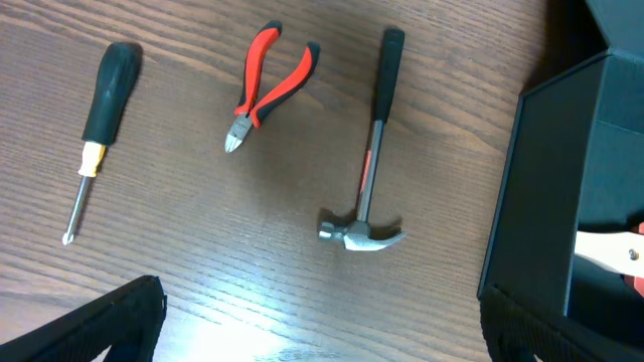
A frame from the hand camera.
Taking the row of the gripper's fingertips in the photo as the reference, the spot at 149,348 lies below it.
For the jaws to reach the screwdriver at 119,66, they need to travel 14.8 centimetres to the left, 4.3 centimetres up and 17.5 centimetres forward.
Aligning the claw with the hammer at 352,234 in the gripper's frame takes 2.2 centimetres to the right and 7.2 centimetres down.
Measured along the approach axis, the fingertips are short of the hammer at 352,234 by 13.2 centimetres.
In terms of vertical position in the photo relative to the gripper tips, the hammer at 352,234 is further up.
